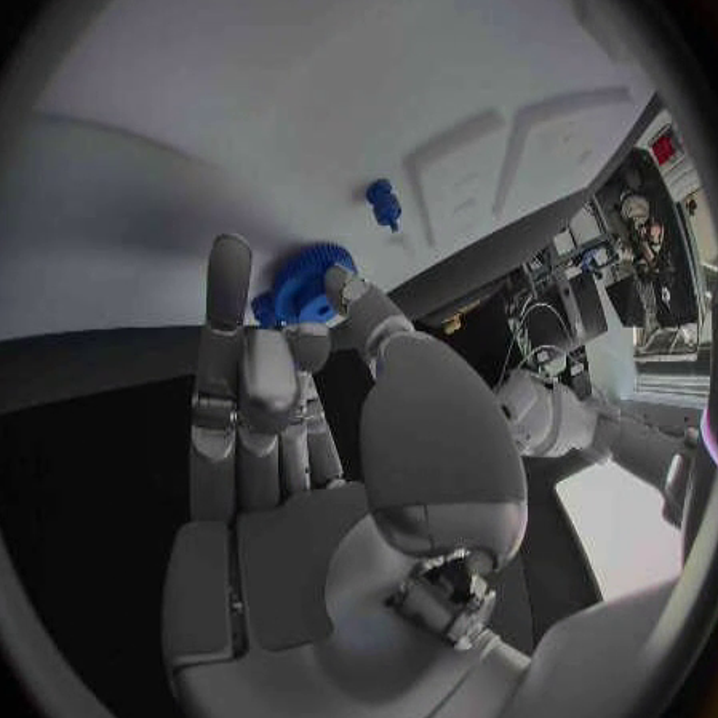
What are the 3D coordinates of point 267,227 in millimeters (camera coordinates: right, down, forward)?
(-44, -51, 92)

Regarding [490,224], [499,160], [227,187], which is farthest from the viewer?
[490,224]

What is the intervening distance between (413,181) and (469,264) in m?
0.270

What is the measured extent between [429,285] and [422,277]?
0.203 ft

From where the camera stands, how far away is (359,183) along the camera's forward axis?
0.090 meters

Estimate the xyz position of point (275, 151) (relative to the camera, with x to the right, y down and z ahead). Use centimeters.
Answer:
(-2.8, -5.9, 5.9)

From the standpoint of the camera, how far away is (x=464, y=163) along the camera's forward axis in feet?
0.298

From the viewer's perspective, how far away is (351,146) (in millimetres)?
69

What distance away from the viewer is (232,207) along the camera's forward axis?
0.071 metres

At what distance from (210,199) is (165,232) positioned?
2.3cm

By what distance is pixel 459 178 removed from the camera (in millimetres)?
101

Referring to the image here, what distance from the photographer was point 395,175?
0.092m

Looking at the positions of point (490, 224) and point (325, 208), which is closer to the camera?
point (325, 208)

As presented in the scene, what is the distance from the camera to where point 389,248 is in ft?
0.536

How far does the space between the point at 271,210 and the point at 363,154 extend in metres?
0.045

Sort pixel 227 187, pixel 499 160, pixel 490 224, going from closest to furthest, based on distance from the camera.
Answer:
pixel 227 187
pixel 499 160
pixel 490 224

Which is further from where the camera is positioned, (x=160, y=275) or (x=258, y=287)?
(x=258, y=287)

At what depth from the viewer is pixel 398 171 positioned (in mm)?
91

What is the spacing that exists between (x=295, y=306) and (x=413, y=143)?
0.341 ft

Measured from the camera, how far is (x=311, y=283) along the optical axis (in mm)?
127

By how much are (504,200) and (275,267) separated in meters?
0.186

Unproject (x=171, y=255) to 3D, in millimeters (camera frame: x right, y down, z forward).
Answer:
(-85, -39, 72)

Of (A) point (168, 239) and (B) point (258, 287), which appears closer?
(A) point (168, 239)
